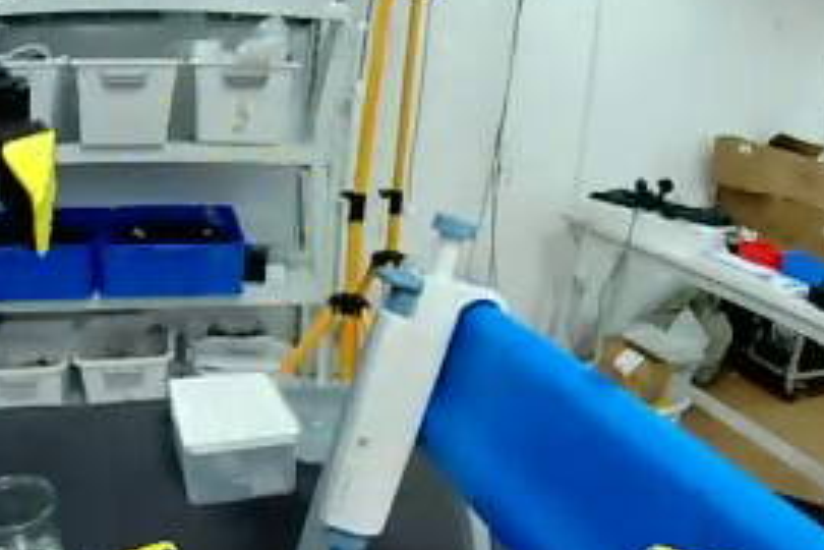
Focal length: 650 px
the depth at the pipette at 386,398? 265 mm
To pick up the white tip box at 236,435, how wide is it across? 110 mm
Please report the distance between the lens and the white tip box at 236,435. 533 mm
